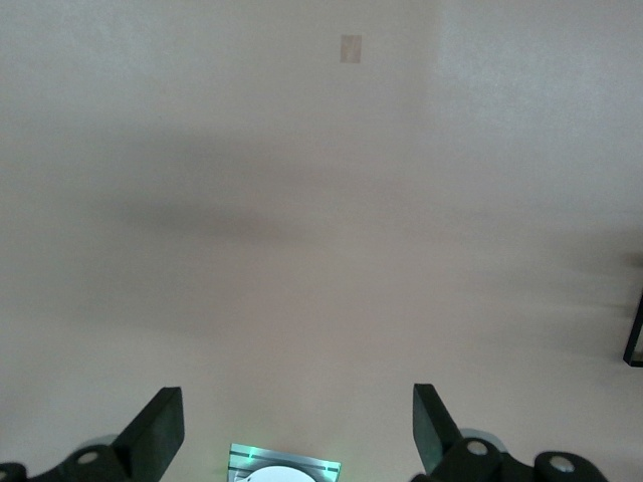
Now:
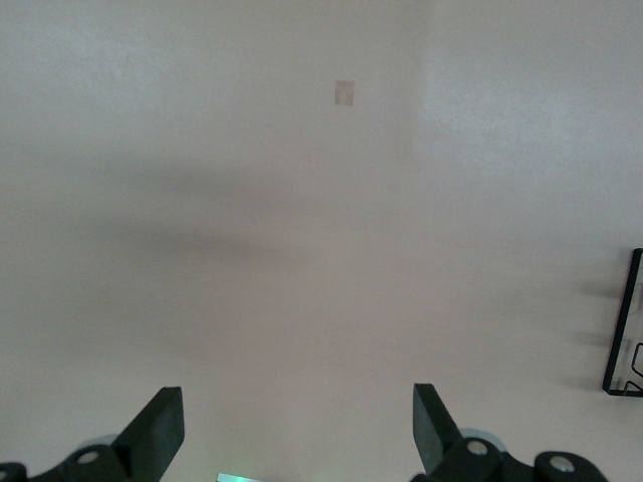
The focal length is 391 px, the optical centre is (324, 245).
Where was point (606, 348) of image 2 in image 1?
[629, 319]
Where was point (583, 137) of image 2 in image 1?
[615, 90]
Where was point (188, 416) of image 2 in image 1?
[199, 389]
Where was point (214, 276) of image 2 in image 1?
[219, 250]
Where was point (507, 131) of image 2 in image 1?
[530, 86]
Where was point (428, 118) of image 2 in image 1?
[443, 75]
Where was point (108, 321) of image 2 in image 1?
[113, 297]
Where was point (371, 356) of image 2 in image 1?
[382, 329]
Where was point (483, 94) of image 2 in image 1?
[504, 46]
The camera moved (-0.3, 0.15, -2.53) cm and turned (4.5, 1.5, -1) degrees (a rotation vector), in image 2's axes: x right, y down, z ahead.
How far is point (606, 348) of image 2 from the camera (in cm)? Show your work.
In image 1: (629, 319)
Lens distortion: small
Corrected for the turn = (629, 319) rotated by (-4.5, -1.5, 1) degrees = (617, 355)
Shift in x = 617 - 606 = 11 px
Pixels from centre = 617 - 324 = 293 px
Depth = (focal length × move right - pixels from centre × move ahead) / shift = (391 × (-0.3) - 293 × (-2.53)) / 11 = (-117.3 - (-741.29)) / 11 = 623.99 / 11 = 56.7 cm
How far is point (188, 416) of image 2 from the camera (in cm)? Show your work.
In image 1: (199, 389)
Lens distortion: small
Corrected for the turn = (199, 389) rotated by (-4.5, -1.5, 1) degrees = (180, 424)
Shift in x = 180 - 188 = -8 px, too small to triangulate
Depth by eye ≈ 64.2 cm
